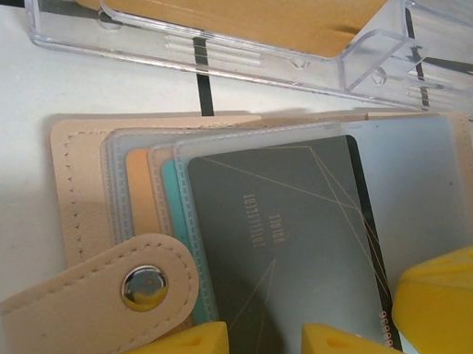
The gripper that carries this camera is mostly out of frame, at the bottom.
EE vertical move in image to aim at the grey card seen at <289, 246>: Up.
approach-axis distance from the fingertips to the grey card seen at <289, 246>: 1.9 cm.
